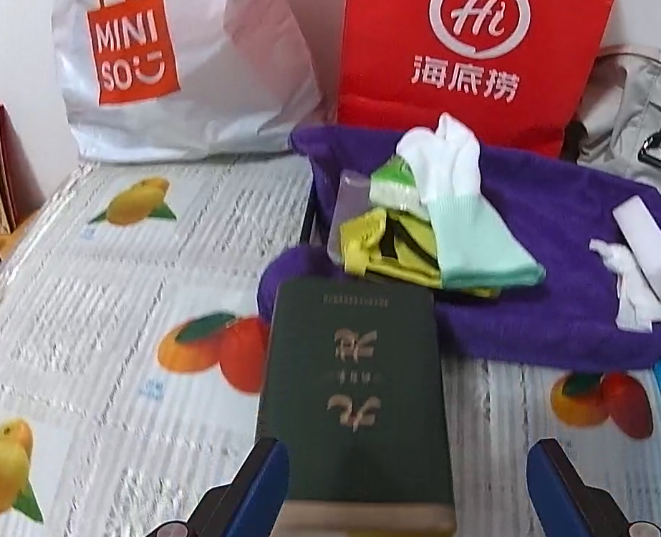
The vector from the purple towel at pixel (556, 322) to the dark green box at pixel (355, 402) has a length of 5.6 inches.
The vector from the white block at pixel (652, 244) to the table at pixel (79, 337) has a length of 16.7 inches.
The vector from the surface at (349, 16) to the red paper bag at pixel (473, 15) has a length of 4.2 inches.
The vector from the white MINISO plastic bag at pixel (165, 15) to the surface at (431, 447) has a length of 12.9 inches.
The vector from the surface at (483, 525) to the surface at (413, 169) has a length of 8.6 inches.
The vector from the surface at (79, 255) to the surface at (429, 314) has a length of 10.9 inches.
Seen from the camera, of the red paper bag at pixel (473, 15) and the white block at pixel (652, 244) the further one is the red paper bag.
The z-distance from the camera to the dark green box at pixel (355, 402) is 6.7 inches.
